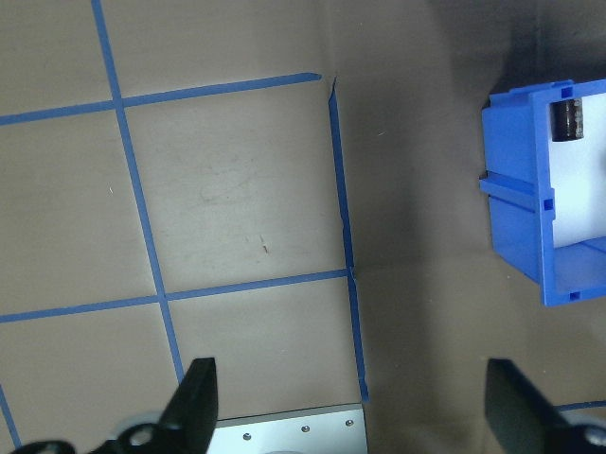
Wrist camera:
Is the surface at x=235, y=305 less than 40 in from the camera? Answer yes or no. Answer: yes
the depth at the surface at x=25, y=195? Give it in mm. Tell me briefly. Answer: From where the picture was taken, the surface at x=25, y=195 is about 521 mm away.
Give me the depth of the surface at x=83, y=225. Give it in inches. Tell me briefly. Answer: Looking through the camera, the surface at x=83, y=225 is about 20.9 in away.
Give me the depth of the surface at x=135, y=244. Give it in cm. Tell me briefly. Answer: The distance from the camera to the surface at x=135, y=244 is 53.9 cm.
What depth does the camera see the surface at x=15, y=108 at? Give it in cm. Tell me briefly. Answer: The surface at x=15, y=108 sits 49.6 cm from the camera.
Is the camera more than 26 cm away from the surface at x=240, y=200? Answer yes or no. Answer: yes
